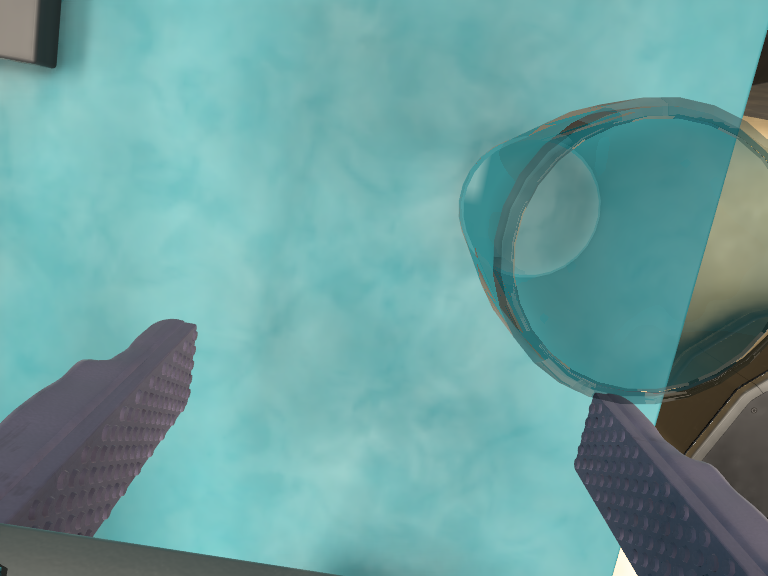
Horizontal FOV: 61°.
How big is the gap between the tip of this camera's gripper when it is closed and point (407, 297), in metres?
0.145

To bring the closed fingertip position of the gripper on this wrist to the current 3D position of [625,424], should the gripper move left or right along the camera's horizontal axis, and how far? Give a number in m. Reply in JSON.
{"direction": "right", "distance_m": 0.058}

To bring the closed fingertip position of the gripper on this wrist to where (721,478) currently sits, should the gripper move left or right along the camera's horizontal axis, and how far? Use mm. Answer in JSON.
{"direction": "right", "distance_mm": 71}

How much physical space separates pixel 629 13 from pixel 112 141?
0.248 m

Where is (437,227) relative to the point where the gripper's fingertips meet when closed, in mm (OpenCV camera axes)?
(24, -60, 135)

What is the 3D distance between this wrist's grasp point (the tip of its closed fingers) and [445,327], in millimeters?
148

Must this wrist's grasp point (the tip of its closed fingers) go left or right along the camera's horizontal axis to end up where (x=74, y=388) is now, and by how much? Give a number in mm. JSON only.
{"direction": "left", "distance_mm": 61}

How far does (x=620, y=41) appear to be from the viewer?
0.979 ft

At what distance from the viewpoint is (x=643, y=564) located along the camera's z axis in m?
0.139

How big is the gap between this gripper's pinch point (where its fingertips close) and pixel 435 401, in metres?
0.157

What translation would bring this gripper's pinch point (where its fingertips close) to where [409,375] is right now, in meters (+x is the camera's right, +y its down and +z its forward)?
(0.011, 0.014, 0.150)

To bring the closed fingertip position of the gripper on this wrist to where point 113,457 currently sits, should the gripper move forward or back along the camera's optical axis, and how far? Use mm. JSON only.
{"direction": "back", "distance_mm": 59}

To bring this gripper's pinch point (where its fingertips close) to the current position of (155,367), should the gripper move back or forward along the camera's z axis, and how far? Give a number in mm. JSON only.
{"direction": "back", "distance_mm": 39}

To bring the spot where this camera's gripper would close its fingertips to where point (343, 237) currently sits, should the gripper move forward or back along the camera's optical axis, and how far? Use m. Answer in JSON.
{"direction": "forward", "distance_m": 0.137}

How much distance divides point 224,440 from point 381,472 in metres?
0.084

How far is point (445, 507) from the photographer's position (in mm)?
347

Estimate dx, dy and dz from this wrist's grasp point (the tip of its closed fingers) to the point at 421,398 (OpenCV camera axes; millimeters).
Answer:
(17, 26, 152)

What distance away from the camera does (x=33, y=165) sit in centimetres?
31.8

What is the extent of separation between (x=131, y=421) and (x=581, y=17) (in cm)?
26.3

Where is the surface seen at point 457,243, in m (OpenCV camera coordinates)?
(0.036, -0.022, 0.319)
